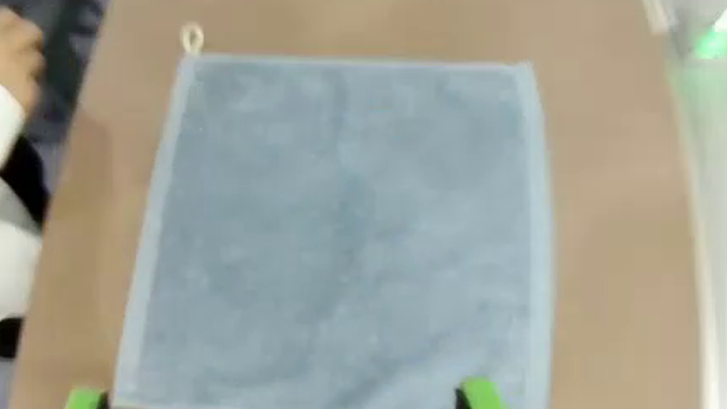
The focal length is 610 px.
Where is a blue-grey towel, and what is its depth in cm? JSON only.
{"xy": [342, 263], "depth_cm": 49.7}
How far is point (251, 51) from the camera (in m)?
0.588
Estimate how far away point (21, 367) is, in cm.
50.7
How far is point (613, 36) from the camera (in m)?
0.540
